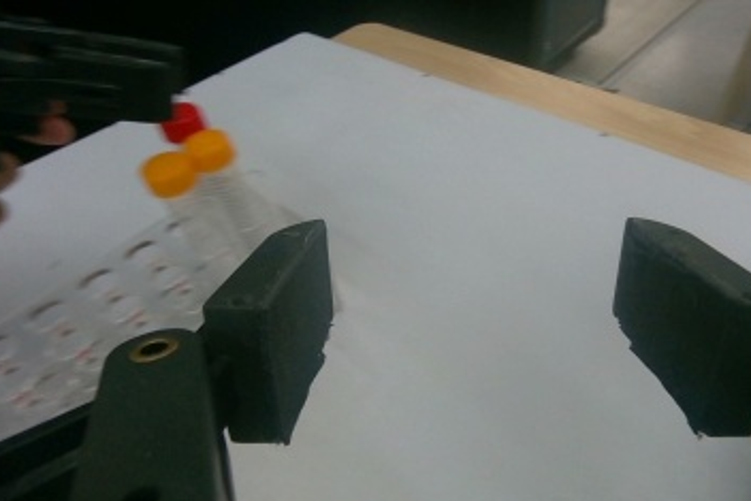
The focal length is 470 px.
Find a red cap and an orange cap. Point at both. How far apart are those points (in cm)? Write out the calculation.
Red cap: pixel (188, 122), depth ~ 21.9 cm
Orange cap: pixel (169, 173), depth ~ 20.0 cm
Gap in the image plane ~ 2.8 cm
Depth gap = 21.9 - 20.0 = 1.9 cm
Total distance = sqrt(gap in the image plane**2 + depth gap**2) = sqrt(2.8**2 + 1.9**2) = 3.4 cm
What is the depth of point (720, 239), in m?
0.315
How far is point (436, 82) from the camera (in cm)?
48.0
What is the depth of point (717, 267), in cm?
7.8
